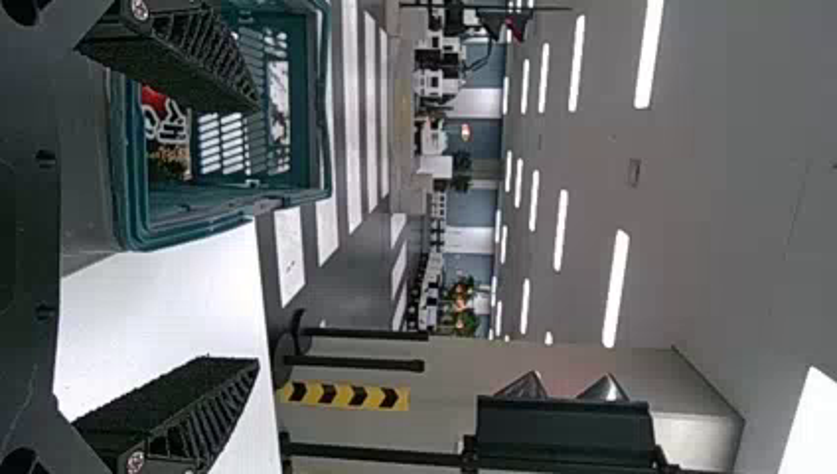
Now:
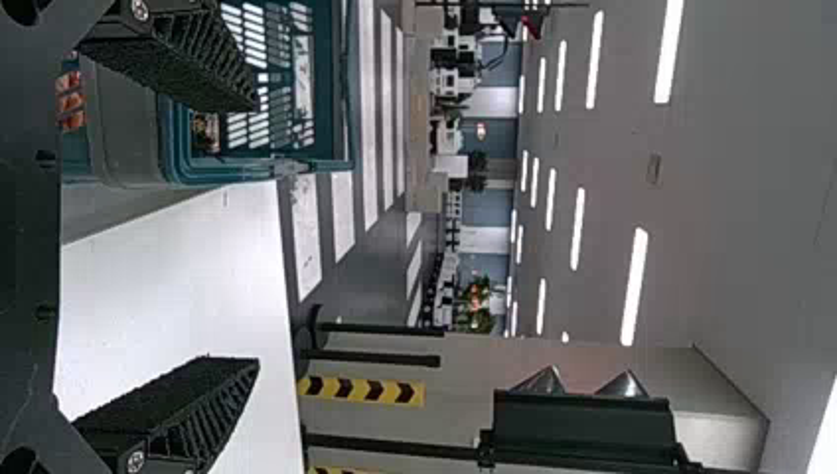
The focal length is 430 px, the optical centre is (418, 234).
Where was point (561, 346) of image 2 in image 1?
[545, 348]
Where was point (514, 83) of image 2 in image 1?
[498, 84]
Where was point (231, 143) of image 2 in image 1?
[204, 168]
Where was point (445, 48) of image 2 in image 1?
[429, 49]
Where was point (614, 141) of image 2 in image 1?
[596, 143]
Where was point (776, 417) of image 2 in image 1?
[751, 417]
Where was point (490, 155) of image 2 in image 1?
[474, 155]
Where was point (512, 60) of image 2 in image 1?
[496, 61]
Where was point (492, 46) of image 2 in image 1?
[476, 47]
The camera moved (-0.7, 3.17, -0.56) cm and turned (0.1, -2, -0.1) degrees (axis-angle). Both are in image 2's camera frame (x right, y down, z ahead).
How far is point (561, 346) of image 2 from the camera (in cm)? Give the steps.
In image 1: (545, 348)
Lens distortion: small
Without the rotation = (545, 348) rotated by (-0.1, 2, 0.1) degrees = (561, 350)
Shift in y = 350 - 346 = 4 px, too small to triangulate
Estimated depth ≈ 310.5 cm
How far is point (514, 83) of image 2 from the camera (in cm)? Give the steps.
In image 1: (498, 84)
Lens distortion: small
Without the rotation = (498, 84) rotated by (-0.1, 2, 0.1) degrees = (514, 84)
Shift in y = 84 - 83 = 1 px, too small to triangulate
Estimated depth ≈ 1088.0 cm
